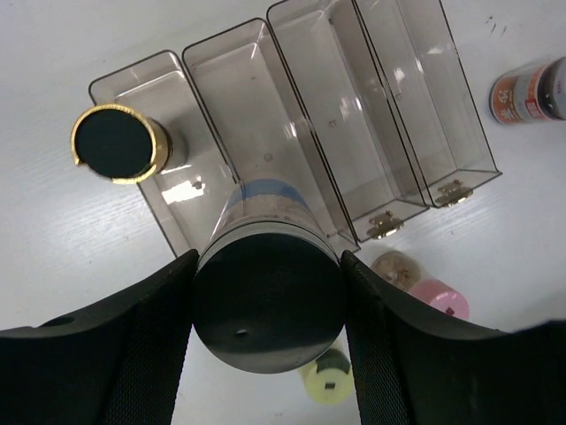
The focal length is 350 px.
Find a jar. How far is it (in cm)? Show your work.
Pixel: (529, 95)
Opposite edges: (526, 67), (531, 121)
Span in pixels = sqrt((531 - 526)^2 + (121 - 67)^2) = 54 px
Actual span: about 5.8 cm
Distance from the camera = focal length * actual span / span in pixels = 350 * 5.8 / 54 = 37.6 cm
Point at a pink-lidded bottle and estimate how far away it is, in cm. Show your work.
Pixel: (395, 267)
Opposite edges: (378, 257), (469, 311)
Span in pixels = sqrt((469 - 378)^2 + (311 - 257)^2) = 106 px
Actual span: about 11.4 cm
Distance from the camera = focal length * actual span / span in pixels = 350 * 11.4 / 106 = 37.6 cm
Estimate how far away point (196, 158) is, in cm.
35.8
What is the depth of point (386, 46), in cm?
37.4
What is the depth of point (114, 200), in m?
0.350
